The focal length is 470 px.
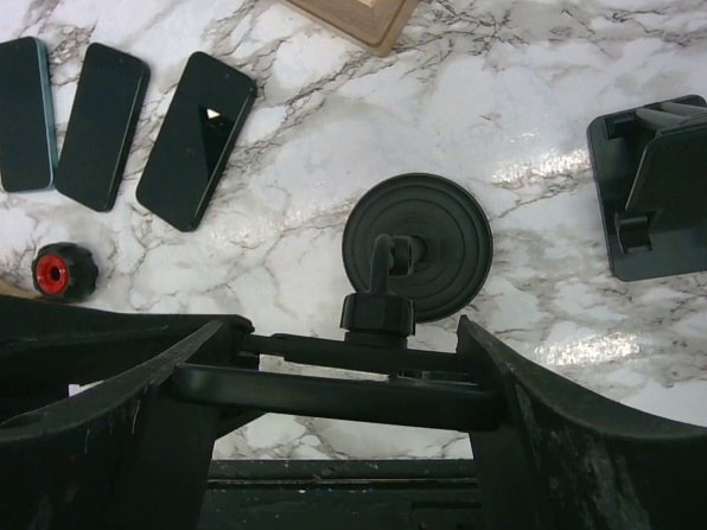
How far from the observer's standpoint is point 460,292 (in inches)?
13.31

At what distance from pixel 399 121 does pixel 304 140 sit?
8.0 cm

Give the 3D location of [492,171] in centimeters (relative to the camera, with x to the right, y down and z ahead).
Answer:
(10.3, -6.9, 34.1)

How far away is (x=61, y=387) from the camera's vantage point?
0.175 meters

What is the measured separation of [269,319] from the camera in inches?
15.92

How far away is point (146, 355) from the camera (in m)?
0.162

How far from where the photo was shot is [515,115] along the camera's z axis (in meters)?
0.334

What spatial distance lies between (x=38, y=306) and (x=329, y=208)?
260 millimetres

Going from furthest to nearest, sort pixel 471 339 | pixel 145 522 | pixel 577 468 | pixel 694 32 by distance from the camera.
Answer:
1. pixel 694 32
2. pixel 471 339
3. pixel 145 522
4. pixel 577 468

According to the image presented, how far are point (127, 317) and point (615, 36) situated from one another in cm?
34.4

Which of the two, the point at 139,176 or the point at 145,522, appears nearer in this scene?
the point at 145,522

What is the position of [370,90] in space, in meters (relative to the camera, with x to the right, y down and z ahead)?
(0.014, -0.137, 0.365)

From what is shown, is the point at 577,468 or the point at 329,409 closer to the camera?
the point at 577,468

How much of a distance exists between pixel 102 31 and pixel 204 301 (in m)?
0.273

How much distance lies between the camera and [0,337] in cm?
13.0

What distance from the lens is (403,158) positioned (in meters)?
0.361

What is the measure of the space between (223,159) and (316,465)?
276mm

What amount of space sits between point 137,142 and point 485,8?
322 millimetres

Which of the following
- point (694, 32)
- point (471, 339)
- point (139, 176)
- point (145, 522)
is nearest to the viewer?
point (145, 522)

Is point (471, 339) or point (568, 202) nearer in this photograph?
point (471, 339)

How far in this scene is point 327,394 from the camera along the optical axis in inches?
3.59

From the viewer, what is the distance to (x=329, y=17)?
1.136 feet

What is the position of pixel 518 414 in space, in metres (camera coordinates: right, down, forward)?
(0.031, 0.028, 0.087)
